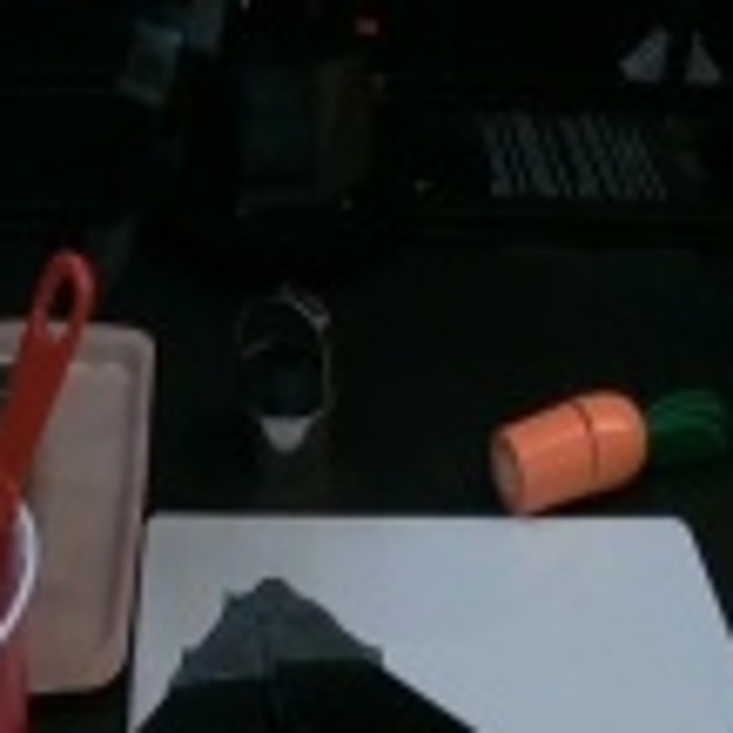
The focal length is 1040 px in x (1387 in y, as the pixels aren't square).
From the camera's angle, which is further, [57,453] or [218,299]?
[218,299]

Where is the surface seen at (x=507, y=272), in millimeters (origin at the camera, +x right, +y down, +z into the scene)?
(94, -47, 730)

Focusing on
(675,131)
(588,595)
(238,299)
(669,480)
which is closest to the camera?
(588,595)

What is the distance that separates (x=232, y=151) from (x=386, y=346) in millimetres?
176

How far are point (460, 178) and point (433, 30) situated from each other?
142 millimetres

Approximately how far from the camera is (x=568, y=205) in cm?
78.8

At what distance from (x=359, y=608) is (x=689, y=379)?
10.50 inches

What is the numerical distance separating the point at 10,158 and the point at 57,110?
6.9 centimetres

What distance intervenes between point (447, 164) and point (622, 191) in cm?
14.0

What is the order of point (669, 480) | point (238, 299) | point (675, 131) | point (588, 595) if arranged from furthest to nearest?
point (675, 131) > point (238, 299) > point (669, 480) > point (588, 595)

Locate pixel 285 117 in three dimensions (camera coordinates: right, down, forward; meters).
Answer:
(-0.058, -0.130, 0.742)

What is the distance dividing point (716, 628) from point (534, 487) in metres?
0.102

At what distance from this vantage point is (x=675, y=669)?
494 mm

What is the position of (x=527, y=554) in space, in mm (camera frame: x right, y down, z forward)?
(81, 73, 539)

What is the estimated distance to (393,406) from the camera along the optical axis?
24.54 inches

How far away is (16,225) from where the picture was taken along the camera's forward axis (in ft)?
2.330

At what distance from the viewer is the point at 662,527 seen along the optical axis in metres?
0.561

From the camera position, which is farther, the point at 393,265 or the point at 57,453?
the point at 393,265

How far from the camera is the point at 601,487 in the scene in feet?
1.897

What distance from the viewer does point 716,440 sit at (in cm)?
59.7

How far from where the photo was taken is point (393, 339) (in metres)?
0.670

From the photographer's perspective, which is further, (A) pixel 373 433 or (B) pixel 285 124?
(B) pixel 285 124

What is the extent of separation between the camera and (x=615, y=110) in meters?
0.971
